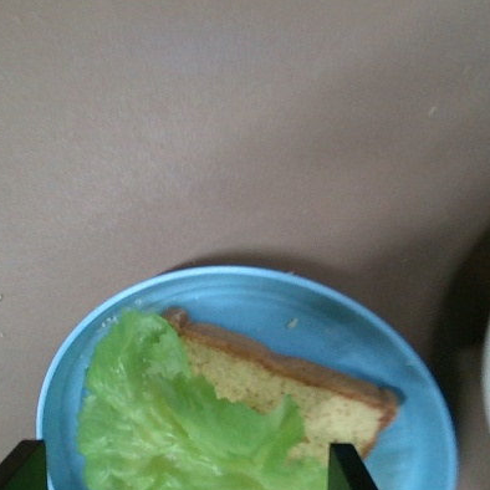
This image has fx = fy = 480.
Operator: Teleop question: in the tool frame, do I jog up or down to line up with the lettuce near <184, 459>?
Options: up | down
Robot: down
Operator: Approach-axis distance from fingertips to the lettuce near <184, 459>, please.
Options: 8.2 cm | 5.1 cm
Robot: 5.1 cm
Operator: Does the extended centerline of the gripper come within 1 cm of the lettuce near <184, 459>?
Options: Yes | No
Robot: No
